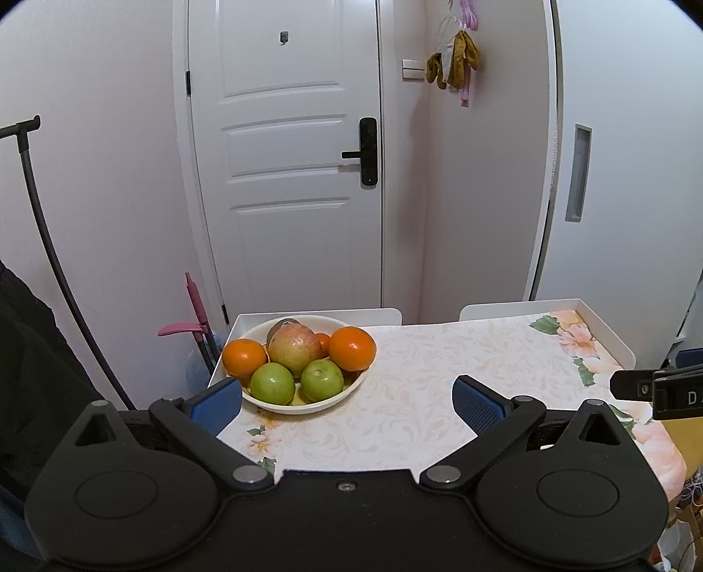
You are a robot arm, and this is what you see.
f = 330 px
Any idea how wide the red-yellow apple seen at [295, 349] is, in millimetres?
63 millimetres

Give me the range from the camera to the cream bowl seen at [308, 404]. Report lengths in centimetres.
40.8 centimetres

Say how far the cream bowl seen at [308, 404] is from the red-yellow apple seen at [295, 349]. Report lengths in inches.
2.9 inches

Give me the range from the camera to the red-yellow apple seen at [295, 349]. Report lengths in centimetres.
41.0 centimetres

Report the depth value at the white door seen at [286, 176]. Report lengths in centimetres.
124.9 centimetres

